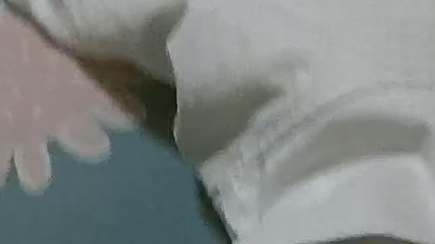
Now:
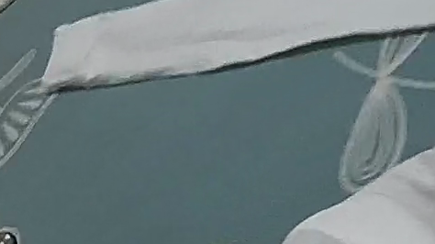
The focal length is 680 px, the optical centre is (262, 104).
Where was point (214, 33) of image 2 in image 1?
out of view
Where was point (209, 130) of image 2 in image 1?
out of view
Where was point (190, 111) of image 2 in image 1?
out of view
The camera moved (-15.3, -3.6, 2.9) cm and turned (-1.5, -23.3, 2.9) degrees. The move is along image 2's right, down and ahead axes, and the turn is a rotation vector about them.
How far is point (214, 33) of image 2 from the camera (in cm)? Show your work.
Match in image 1: out of view, so can't triangulate
Depth ≈ 52.3 cm
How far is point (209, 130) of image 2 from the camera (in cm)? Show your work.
Match in image 1: out of view, so can't triangulate
Depth ≈ 45.3 cm
